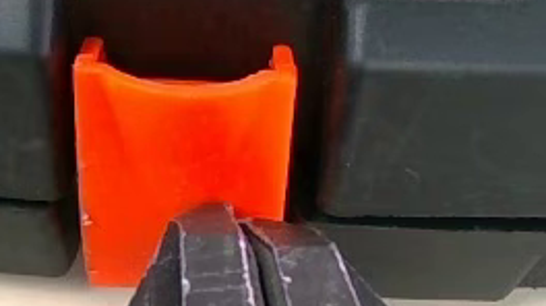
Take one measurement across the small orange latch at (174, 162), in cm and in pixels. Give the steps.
Physical size ≈ 2.8 cm
Edge pixels: (77, 162), (288, 162)
Size in pixels = 288 − 77 = 211 px
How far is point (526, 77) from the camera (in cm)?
9.2
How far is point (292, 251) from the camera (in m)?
0.083
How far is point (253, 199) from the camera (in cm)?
10.0
